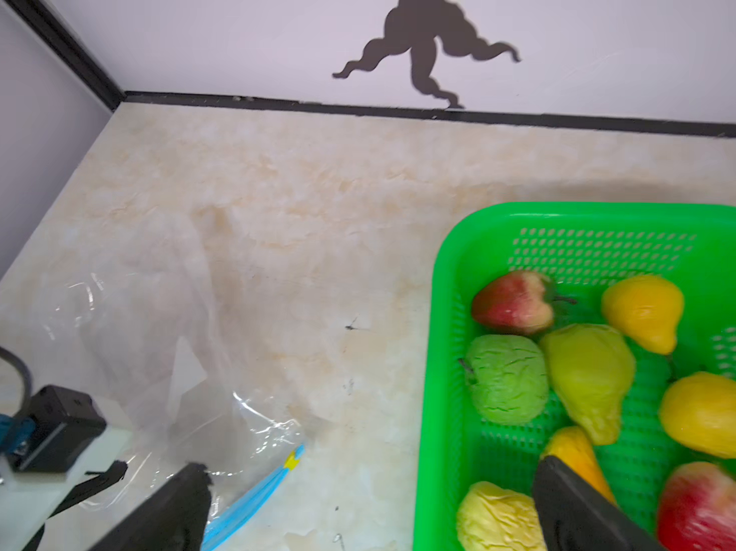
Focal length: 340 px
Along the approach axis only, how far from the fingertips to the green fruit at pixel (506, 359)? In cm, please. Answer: About 14.3 centimeters
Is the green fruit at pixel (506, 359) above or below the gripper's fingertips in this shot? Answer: Above
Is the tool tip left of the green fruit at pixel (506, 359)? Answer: Yes
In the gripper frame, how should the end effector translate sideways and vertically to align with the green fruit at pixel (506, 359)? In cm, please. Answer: 10.6 centimeters right; 7.6 centimeters down
